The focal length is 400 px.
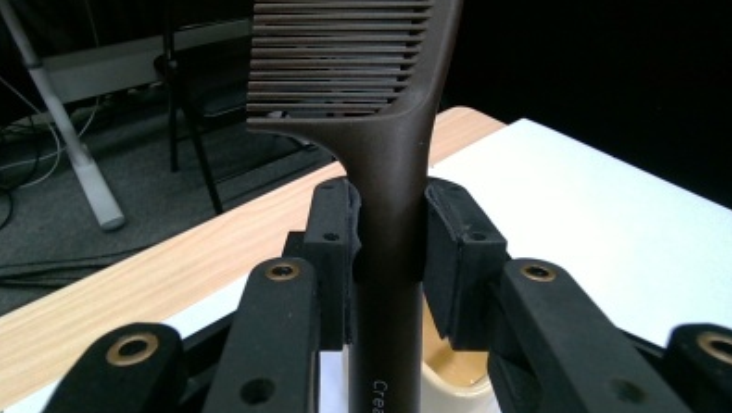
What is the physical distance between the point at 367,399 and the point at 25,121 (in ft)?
6.198

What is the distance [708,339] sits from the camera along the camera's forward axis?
0.063m

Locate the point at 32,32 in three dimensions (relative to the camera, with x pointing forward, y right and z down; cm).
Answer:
(130.0, -109.6, -57.2)

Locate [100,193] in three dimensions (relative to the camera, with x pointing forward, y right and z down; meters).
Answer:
(1.271, -0.852, -0.042)

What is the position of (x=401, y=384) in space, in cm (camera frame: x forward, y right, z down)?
(10.6, 0.9, 4.7)

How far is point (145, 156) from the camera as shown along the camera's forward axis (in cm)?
149.7

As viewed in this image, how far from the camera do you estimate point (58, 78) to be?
123.1 centimetres

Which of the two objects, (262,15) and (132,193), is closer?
(262,15)

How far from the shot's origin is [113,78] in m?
1.336

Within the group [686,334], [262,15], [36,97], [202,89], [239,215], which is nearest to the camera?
[686,334]

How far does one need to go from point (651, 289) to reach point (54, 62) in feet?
5.148

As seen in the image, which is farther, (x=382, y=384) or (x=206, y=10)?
(x=206, y=10)

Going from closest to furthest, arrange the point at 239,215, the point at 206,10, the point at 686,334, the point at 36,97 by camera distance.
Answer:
the point at 686,334
the point at 239,215
the point at 206,10
the point at 36,97

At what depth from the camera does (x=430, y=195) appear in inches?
3.97

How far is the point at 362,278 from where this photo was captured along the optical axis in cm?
10.1

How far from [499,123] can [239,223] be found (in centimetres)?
38.8

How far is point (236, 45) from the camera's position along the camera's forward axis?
1239 millimetres

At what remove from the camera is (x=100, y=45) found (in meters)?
1.368

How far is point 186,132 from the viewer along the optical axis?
158.3 cm

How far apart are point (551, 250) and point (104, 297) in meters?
0.390

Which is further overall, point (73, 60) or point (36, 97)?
point (36, 97)

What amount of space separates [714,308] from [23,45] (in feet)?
5.097

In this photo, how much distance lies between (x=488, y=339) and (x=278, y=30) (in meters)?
0.085
